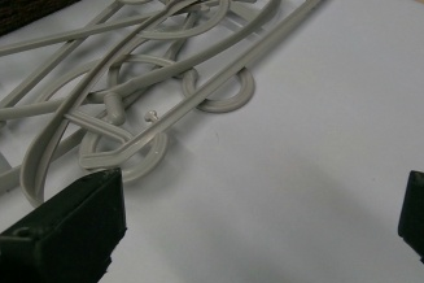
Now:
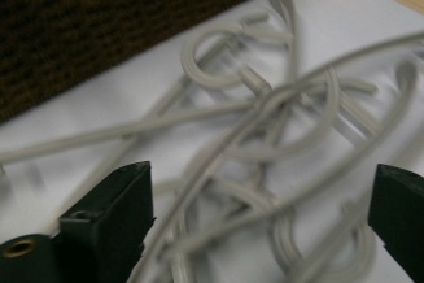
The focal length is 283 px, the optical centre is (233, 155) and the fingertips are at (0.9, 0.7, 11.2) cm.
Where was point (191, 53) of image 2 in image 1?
out of view
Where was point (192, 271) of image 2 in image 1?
[119, 101]
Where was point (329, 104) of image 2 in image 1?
[219, 5]
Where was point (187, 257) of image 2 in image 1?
[115, 94]
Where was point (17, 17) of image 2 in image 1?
out of view
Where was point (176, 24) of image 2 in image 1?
out of view
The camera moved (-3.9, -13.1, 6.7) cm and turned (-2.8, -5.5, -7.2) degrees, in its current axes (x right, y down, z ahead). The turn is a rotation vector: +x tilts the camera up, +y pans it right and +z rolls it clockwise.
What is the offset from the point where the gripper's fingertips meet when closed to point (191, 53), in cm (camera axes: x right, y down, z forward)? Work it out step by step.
Match in image 1: out of view, so can't triangulate
Estimated depth ~ 25.0 cm
Right of the camera = (x - centre x) * depth / focal length = (191 - 233) * 25.0 / 283 = -3.7 cm
Down from the camera = (y - centre y) * depth / focal length = (53 - 155) * 25.0 / 283 = -9.0 cm
From the fingertips = (right, down, depth) - fingertips = (-3.7, -9.0, 25.0) - (0.9, 0.7, 11.2) = (-4.6, -9.7, 13.8) cm
Between the fingers? no
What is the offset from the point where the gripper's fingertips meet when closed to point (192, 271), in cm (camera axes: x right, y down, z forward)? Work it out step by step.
Match in image 1: (119, 101)
Lens distortion: small
Without the rotation = (119, 101) rotated by (2.8, 5.5, 7.2) degrees = (157, 77)
Disparity in y = 77 - 271 = -194 px
Pixels from centre = 77 - 155 = -78 px
Depth = (focal length * move down - pixels from centre * move ahead) / disparity = (283 * (-13.1) - (-78) * 6.7) / (-194) = (-3707.3 - (-522.6)) / (-194) = -3184.7 / (-194) = 16.4 cm
Right of the camera = (x - centre x) * depth / focal length = (192 - 233) * 16.4 / 283 = -2.4 cm
Down from the camera = (y - centre y) * depth / focal length = (271 - 155) * 16.4 / 283 = 6.7 cm
From the fingertips = (right, down, depth) - fingertips = (-2.4, 6.7, 16.4) - (0.9, 0.7, 11.2) = (-3.3, 6.0, 5.2) cm
Between the fingers? no
